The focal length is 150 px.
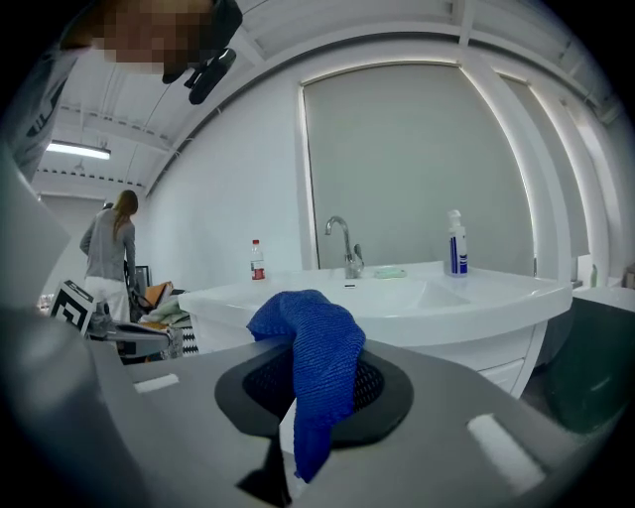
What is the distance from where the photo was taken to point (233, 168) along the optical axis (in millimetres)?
1023

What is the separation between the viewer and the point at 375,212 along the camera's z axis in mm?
811

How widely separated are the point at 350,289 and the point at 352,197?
58.2cm

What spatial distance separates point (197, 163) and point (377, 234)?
200.9 centimetres

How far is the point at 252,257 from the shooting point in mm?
678

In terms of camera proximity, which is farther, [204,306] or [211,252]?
[211,252]

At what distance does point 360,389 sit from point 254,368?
55 millimetres

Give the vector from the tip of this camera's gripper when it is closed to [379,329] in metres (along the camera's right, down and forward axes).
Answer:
(0.089, 0.045, 0.077)

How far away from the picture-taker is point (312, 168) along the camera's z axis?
3.093 ft

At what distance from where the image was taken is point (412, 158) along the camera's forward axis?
0.71m

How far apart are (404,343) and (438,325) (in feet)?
0.17

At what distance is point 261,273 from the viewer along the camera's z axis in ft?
2.22

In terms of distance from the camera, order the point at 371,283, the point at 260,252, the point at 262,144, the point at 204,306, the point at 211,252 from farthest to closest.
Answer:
the point at 211,252 > the point at 262,144 > the point at 260,252 > the point at 371,283 > the point at 204,306

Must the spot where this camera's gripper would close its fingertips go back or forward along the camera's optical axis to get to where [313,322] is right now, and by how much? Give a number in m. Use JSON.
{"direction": "back", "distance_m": 0.032}

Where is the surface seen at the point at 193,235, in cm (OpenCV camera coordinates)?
(-125.9, -21.6, 126.0)

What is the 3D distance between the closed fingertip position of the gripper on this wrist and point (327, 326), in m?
0.04

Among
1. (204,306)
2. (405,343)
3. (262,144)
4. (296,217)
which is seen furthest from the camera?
(262,144)

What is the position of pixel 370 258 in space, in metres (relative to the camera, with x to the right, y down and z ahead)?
(0.297, 0.009, 0.833)

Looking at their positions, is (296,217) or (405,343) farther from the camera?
(296,217)

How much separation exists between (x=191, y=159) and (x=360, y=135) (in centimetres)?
198.1

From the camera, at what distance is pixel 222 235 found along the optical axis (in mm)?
1061

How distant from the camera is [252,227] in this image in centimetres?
93.3

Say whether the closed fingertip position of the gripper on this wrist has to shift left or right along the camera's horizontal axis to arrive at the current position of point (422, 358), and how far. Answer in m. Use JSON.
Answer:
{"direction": "right", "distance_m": 0.056}

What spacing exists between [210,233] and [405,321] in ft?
4.75

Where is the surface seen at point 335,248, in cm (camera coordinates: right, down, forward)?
(10.5, -5.1, 90.3)

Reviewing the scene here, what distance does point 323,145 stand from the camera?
0.90 meters
